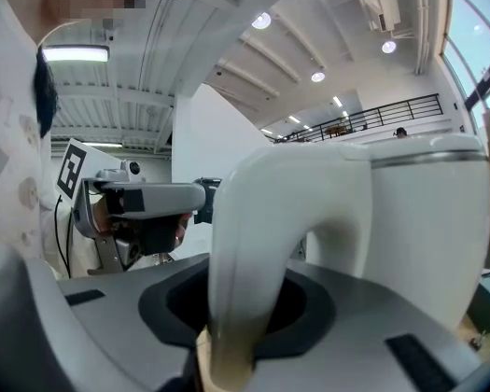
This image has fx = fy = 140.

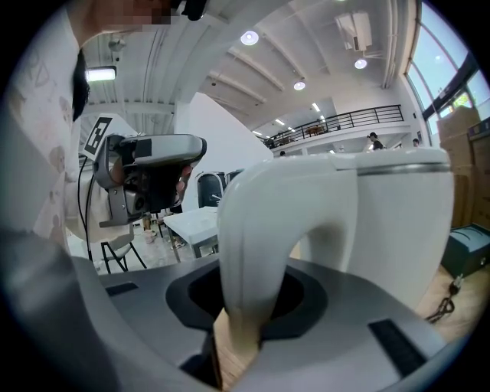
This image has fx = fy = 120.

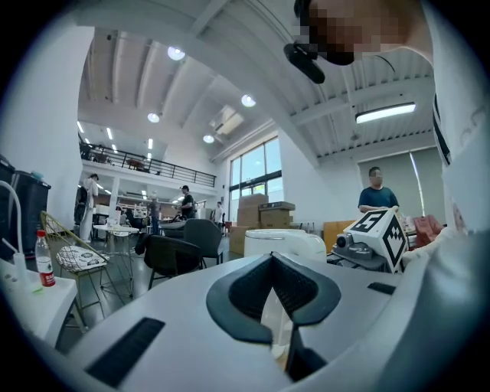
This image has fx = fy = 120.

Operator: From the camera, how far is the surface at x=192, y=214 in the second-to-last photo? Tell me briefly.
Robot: Estimated at 0.96 meters.
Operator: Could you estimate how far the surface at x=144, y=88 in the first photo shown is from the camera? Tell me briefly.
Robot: 1.60 meters.
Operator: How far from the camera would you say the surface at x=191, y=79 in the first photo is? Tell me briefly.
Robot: Somewhere near 1.43 meters.
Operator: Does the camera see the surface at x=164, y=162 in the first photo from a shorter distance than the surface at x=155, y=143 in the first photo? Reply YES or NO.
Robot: NO
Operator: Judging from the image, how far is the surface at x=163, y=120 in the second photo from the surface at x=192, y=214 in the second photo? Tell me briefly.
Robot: It comes to 2.73 meters.
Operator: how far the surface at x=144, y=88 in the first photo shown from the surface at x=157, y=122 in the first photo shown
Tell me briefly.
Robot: It's about 1.15 meters.
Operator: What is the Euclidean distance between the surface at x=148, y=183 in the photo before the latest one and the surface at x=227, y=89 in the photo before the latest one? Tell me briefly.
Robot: Around 6.62 meters.
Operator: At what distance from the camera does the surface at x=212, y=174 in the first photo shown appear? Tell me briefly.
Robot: 2.61 meters from the camera.
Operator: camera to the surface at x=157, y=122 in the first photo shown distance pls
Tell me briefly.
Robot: 2.67 meters or so.
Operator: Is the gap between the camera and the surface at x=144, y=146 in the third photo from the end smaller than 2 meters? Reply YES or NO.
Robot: NO
